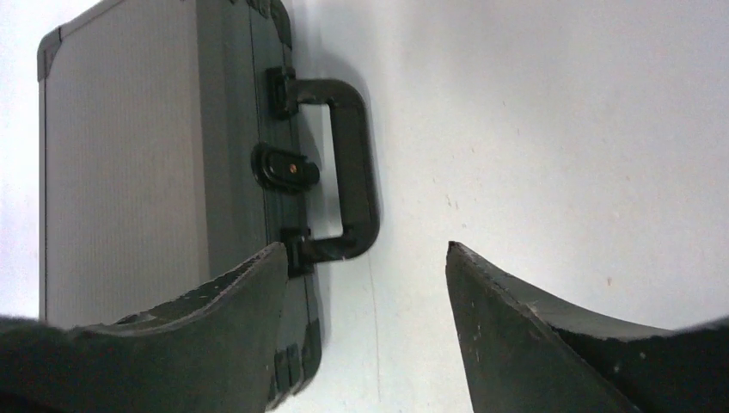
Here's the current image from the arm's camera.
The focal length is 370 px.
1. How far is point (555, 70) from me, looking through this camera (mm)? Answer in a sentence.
The distance between the lens and point (555, 70) is 231 millimetres.
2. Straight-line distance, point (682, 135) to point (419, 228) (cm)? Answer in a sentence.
The Euclidean distance from point (682, 135) to point (419, 228) measures 15.9 centimetres.
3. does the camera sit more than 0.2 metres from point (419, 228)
yes
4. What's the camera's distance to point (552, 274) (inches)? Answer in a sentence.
Point (552, 274) sits 8.8 inches from the camera.
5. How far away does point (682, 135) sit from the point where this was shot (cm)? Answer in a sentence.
Seen from the camera, point (682, 135) lies at a depth of 20.1 centimetres.
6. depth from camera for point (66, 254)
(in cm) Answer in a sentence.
The distance from the camera to point (66, 254) is 28.4 centimetres.
